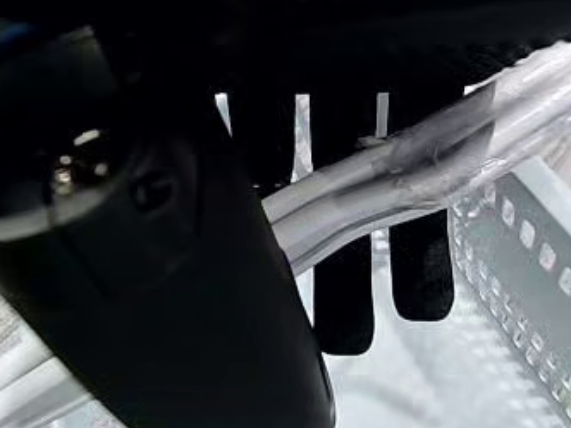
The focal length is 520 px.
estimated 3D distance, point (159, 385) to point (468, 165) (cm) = 8.4
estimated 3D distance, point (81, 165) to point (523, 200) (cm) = 24.4
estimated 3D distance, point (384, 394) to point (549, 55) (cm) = 28.3
